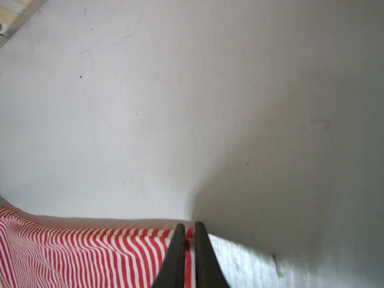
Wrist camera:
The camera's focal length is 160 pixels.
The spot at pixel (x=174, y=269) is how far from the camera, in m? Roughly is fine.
0.06 meters
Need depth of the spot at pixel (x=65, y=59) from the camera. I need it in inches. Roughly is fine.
5 inches
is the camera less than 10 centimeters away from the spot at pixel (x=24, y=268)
no
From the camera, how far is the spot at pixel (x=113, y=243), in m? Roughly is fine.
0.13 meters
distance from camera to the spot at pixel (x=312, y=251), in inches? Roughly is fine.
3 inches
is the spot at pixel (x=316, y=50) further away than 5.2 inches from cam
no
